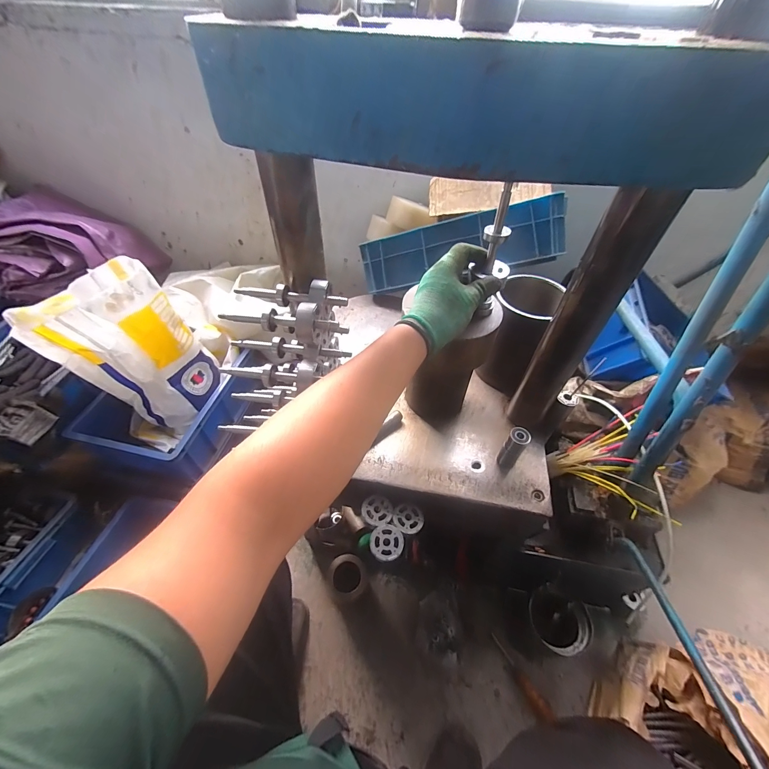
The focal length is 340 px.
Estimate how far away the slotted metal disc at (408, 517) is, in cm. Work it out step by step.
Opposite edges: (392, 519), (424, 519)
Physical span ≈ 5.3 cm
Apparent span = 424 − 392 = 32 px
Depth = focal length × physical span ÷ apparent span = 340 × 5.3 ÷ 32 = 56.3 cm
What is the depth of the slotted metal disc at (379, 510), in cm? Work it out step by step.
Opposite edges: (360, 510), (393, 510)
Physical span ≈ 5.4 cm
Apparent span = 393 − 360 = 33 px
Depth = focal length × physical span ÷ apparent span = 340 × 5.4 ÷ 33 = 55.6 cm
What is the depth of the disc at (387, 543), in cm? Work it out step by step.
Opposite edges: (386, 524), (386, 561)
Physical span ≈ 5.9 cm
Apparent span = 561 − 524 = 37 px
Depth = focal length × physical span ÷ apparent span = 340 × 5.9 ÷ 37 = 54.2 cm
